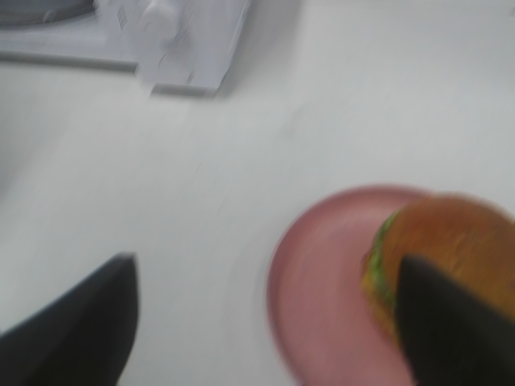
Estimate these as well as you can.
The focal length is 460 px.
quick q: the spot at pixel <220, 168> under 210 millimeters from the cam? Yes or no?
no

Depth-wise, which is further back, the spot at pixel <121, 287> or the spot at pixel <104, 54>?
the spot at pixel <104, 54>

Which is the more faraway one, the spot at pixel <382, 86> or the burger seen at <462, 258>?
the spot at pixel <382, 86>

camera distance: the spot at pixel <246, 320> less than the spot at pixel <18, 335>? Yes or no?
no

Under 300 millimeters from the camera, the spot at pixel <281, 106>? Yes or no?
no

